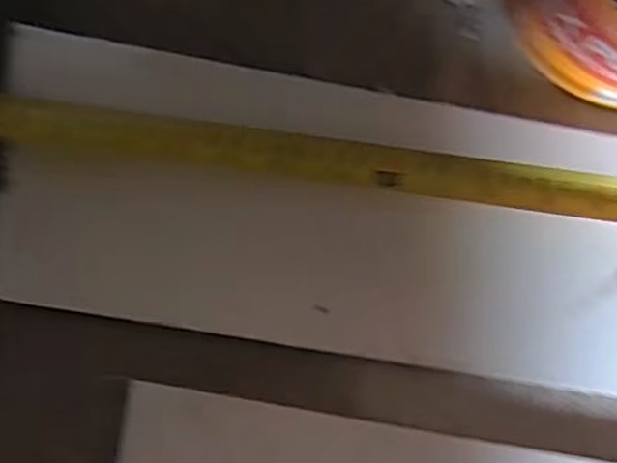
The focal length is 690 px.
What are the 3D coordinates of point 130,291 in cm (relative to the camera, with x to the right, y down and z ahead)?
(-9.3, 3.3, 37.5)

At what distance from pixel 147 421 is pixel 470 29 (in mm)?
265

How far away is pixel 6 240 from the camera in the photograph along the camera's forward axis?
37.1 cm

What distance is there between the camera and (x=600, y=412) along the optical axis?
360 millimetres

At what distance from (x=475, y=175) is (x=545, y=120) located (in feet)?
0.23

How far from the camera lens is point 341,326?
378 millimetres

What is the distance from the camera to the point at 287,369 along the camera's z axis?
375mm

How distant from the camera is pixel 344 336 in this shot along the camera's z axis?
0.38 m

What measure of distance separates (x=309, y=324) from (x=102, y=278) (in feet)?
0.36

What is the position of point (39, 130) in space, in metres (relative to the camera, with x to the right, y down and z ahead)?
(-0.125, -0.045, 0.349)

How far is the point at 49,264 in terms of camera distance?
1.218 feet

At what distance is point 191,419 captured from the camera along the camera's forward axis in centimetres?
36.0

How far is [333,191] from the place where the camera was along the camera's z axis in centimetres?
38.2

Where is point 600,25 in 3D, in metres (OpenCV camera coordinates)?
(0.118, -0.082, 0.279)

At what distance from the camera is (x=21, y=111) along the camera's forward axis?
0.35 meters
